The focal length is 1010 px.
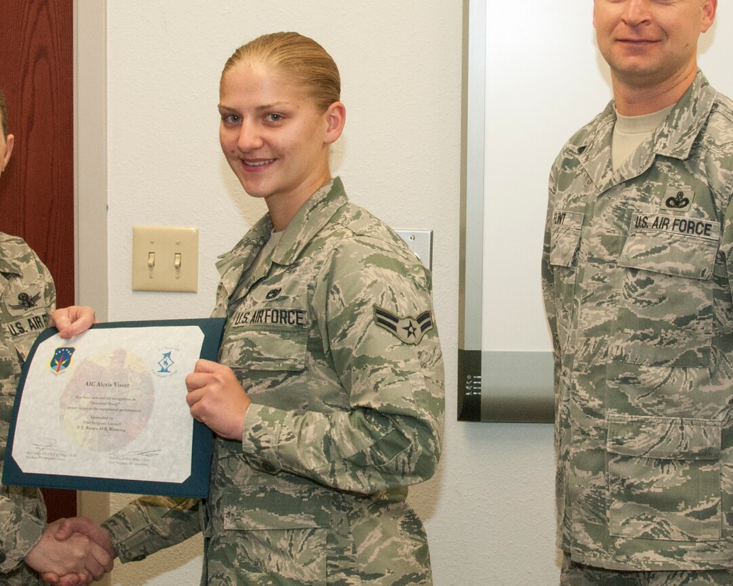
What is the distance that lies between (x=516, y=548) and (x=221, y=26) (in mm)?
1259

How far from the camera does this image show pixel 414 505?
6.92ft

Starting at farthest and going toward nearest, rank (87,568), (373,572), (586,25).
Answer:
(586,25) → (87,568) → (373,572)

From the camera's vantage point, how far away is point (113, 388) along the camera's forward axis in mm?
1553

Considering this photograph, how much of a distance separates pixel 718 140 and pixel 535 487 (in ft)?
3.00

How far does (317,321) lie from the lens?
1378 mm

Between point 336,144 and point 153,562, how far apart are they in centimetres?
98

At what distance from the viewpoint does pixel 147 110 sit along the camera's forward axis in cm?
221

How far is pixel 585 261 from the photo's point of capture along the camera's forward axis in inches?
60.8

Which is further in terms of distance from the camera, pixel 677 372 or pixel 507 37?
pixel 507 37

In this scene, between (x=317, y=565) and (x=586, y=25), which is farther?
(x=586, y=25)

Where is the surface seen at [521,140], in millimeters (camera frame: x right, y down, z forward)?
(318, -312, 2055)

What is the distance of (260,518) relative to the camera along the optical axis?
137 cm

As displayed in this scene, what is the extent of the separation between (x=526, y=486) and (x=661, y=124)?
34.9 inches

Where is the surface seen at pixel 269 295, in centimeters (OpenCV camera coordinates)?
(-13, 0, 142)

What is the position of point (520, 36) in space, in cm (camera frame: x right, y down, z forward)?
(31, -52, 205)

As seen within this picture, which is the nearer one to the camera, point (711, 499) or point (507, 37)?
point (711, 499)

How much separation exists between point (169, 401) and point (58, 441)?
210 millimetres

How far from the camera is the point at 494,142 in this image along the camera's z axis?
206cm

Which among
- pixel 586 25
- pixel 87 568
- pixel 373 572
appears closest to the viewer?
pixel 373 572

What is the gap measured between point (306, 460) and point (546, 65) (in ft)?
3.65

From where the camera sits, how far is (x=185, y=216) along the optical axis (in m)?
2.20

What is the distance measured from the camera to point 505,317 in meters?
2.07
